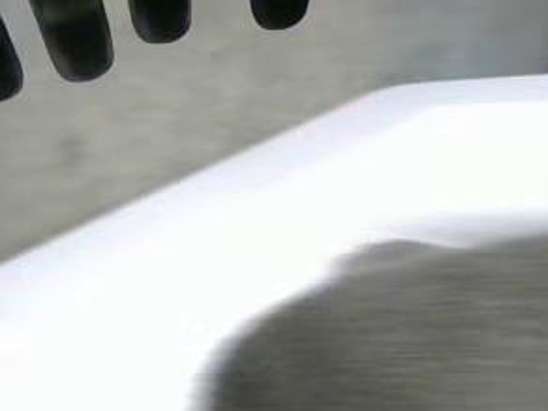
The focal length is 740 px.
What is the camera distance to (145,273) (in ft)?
1.848

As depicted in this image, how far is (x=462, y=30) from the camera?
3.570ft

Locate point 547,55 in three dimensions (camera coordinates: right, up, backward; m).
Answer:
(0.448, 0.244, -1.222)

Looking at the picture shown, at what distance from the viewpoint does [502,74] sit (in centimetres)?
115.3

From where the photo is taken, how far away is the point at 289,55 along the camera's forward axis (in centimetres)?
89.4

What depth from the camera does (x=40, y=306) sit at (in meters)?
0.554

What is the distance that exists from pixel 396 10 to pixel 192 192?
43.0 cm

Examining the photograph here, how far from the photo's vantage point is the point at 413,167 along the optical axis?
64.0 centimetres

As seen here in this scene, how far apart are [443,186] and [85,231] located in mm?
342

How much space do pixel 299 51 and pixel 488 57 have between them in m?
0.375

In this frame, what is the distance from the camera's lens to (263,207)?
2.090 feet

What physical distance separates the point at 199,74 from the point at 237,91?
0.172 feet

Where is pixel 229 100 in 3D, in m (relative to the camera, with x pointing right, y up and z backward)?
(-0.048, 0.115, -0.844)

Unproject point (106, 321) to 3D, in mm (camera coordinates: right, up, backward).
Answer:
(-113, -79, -495)

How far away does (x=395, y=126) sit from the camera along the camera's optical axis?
783mm

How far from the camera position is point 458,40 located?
1.084 m

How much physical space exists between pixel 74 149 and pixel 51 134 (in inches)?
1.01
